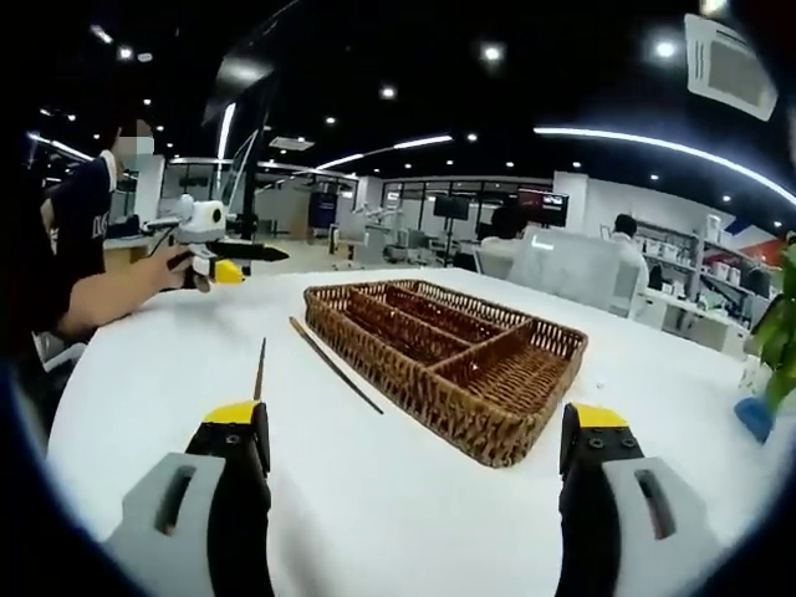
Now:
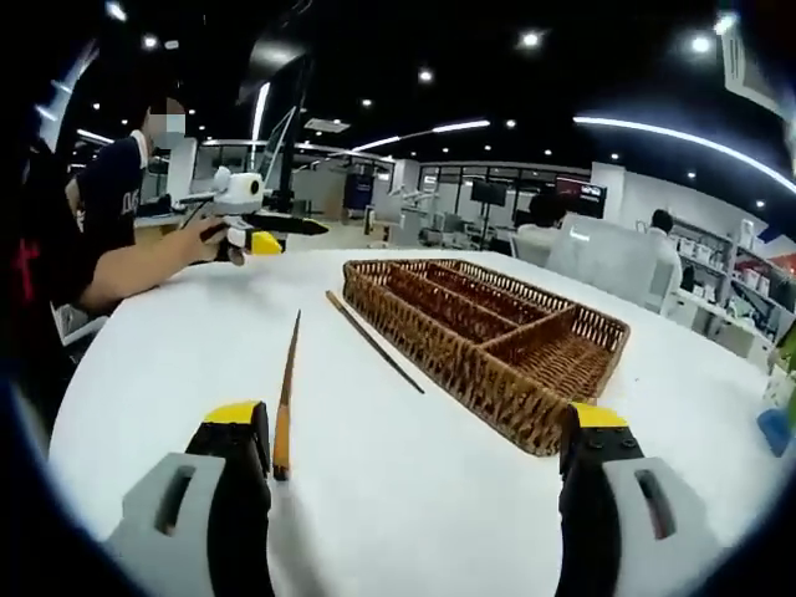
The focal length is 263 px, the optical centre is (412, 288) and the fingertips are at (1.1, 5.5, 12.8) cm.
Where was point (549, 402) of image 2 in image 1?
[496, 418]
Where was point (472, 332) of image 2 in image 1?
[428, 352]
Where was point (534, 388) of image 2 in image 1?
[481, 407]
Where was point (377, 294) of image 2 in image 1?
[335, 320]
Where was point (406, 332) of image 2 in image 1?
[364, 356]
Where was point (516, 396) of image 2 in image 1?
[466, 414]
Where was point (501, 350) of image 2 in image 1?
[453, 369]
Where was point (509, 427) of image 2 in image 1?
[464, 441]
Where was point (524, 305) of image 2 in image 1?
[480, 322]
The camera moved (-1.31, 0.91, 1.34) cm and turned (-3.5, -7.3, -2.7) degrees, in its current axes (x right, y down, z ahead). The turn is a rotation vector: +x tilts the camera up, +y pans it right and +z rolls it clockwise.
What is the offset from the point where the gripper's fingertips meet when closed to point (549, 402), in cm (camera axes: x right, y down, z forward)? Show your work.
In image 1: (496, 418)
Lens distortion: too large to triangulate
Estimated depth: about 13.7 cm
Right of the camera: about 8.5 cm
Down from the camera: about 7.1 cm
Offset = (right, down, depth) - fingertips = (8.5, 7.1, 13.7) - (1.1, 5.5, 12.8) = (7.4, 1.6, 0.9) cm
Between the fingers? no
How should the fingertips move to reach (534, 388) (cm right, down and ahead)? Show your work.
In image 1: (481, 407)
Lens distortion: too large to triangulate
Estimated depth: about 14.7 cm
Right of the camera: about 7.8 cm
Down from the camera: about 6.4 cm
Offset = (right, down, depth) - fingertips = (7.8, 6.4, 14.7) - (1.1, 5.5, 12.8) = (6.7, 0.9, 1.9) cm
Between the fingers? no
